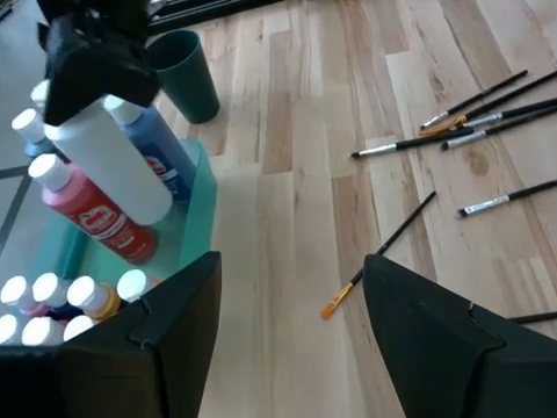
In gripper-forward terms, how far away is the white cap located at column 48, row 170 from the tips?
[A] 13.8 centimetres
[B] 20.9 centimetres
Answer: [B]
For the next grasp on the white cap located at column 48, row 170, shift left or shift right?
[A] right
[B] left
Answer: [B]
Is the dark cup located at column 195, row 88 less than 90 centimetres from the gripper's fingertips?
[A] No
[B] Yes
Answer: [B]
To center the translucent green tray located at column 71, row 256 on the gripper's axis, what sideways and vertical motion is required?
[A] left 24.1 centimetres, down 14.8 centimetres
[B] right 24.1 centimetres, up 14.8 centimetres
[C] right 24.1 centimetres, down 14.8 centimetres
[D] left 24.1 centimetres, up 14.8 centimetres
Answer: [A]
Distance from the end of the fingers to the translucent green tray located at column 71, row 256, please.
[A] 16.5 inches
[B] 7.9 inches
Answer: [A]
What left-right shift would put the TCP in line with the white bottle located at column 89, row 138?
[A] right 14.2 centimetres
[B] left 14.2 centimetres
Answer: [B]
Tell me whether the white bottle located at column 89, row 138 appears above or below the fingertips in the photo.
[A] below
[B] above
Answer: [B]
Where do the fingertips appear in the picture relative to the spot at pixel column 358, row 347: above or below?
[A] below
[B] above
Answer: [B]
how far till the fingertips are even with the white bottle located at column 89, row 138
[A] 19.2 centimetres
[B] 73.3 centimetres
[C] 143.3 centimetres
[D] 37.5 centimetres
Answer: [A]
